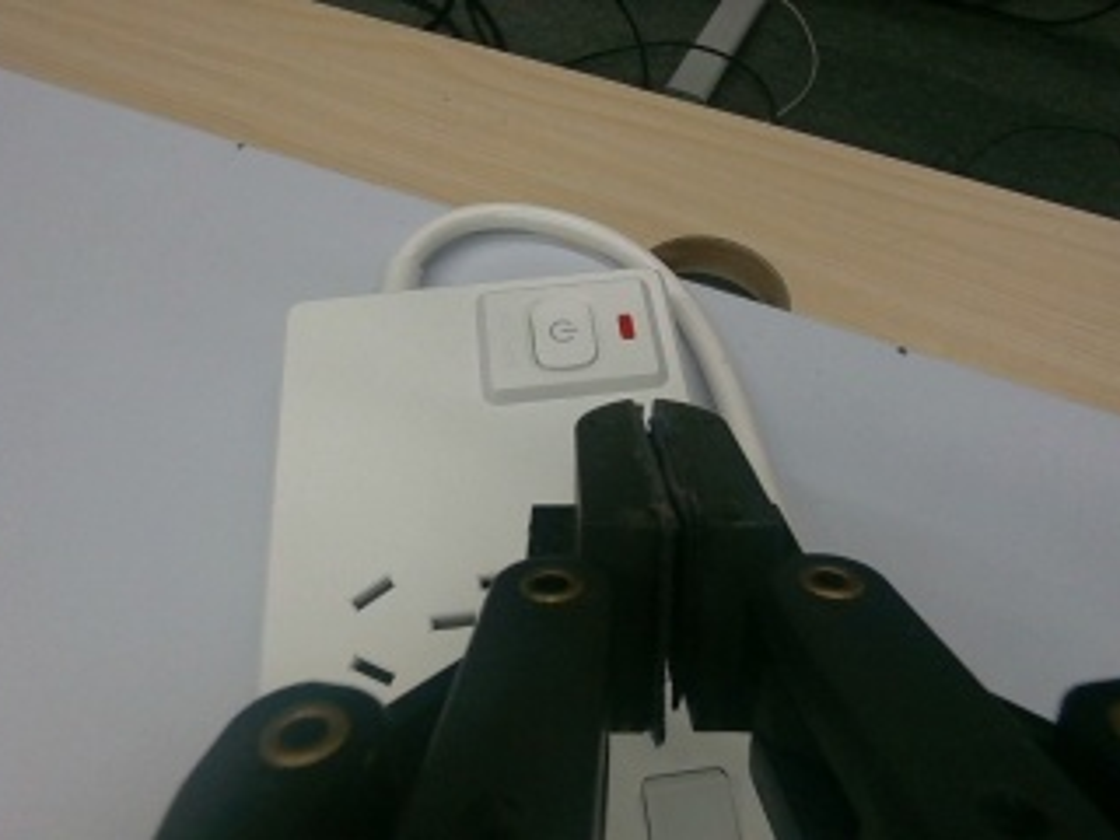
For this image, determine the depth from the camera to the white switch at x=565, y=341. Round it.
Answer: It's roughly 16 centimeters from the lens.
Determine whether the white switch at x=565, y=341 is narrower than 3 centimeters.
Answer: yes
